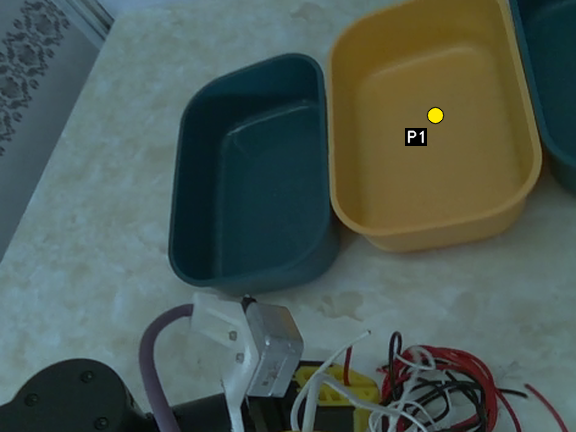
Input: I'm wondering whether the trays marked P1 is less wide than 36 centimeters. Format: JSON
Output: {"value": true}
